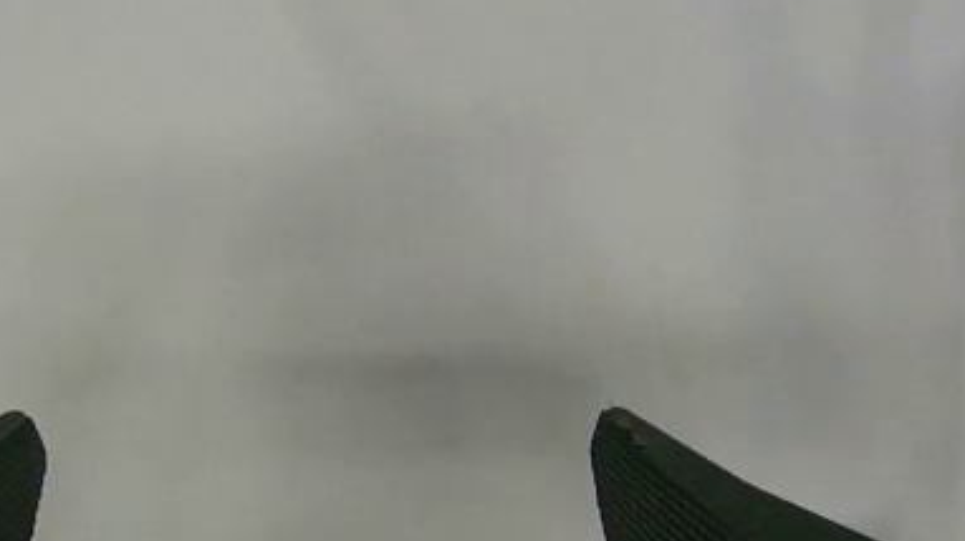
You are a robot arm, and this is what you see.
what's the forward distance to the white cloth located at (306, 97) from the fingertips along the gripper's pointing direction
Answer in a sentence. The forward offset of the white cloth located at (306, 97) from the gripper's fingertips along the gripper's pointing direction is 0.09 m.
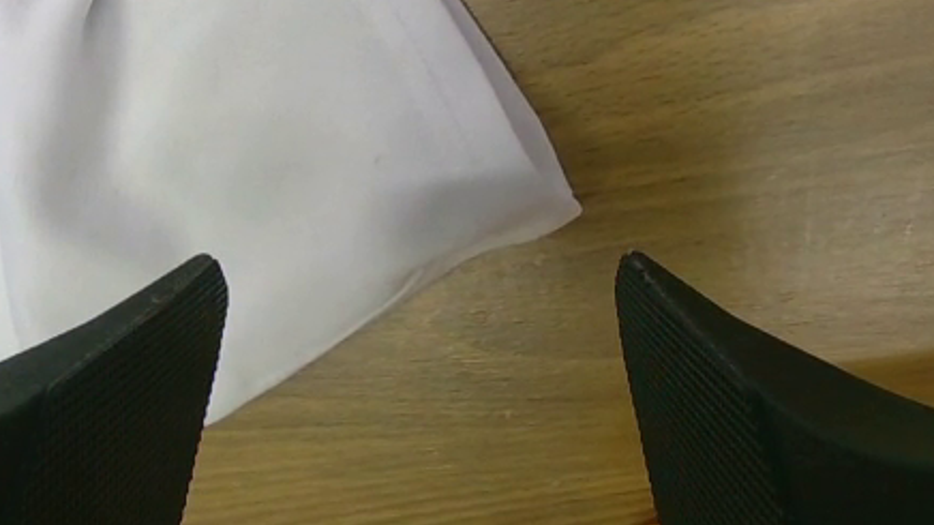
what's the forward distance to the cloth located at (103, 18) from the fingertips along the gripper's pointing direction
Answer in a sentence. The forward offset of the cloth located at (103, 18) from the gripper's fingertips along the gripper's pointing direction is 0.08 m.
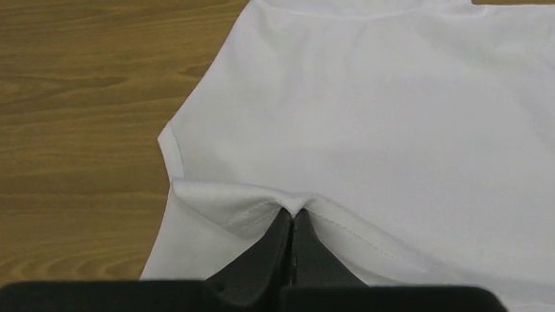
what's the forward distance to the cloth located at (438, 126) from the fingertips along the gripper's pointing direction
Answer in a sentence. The forward offset of the cloth located at (438, 126) from the gripper's fingertips along the gripper's pointing direction is 0.12 m.
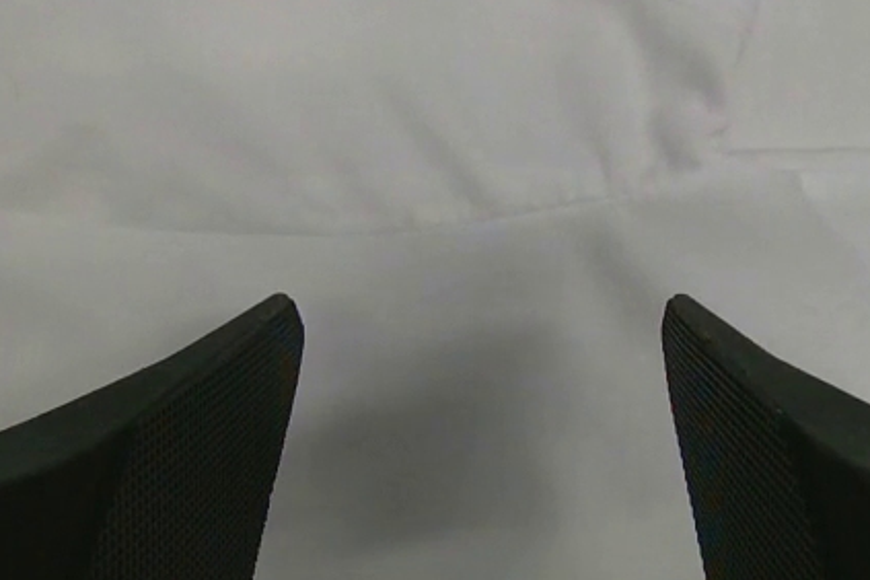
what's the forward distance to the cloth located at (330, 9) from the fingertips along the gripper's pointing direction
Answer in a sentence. The forward offset of the cloth located at (330, 9) from the gripper's fingertips along the gripper's pointing direction is 0.08 m.
